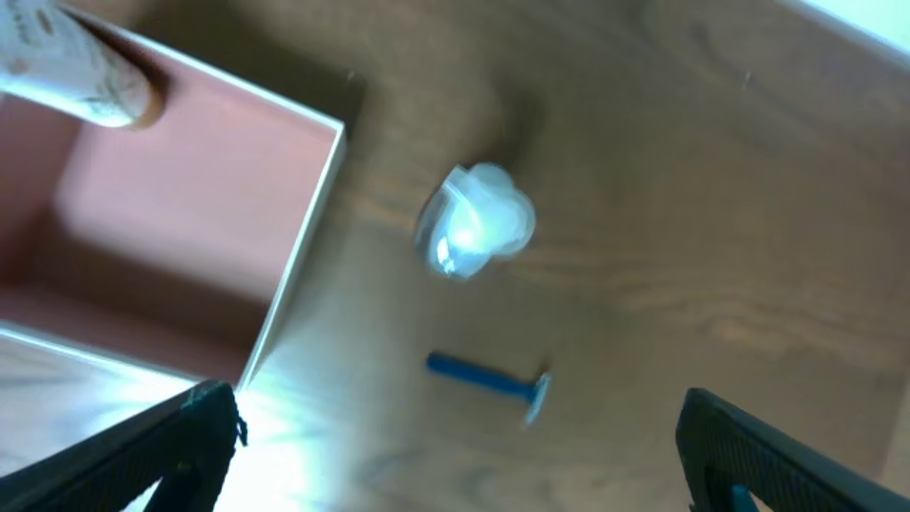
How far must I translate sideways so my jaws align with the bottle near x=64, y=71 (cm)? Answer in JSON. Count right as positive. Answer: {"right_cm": -20.3}
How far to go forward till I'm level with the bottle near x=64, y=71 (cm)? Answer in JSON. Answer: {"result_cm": 18.4}
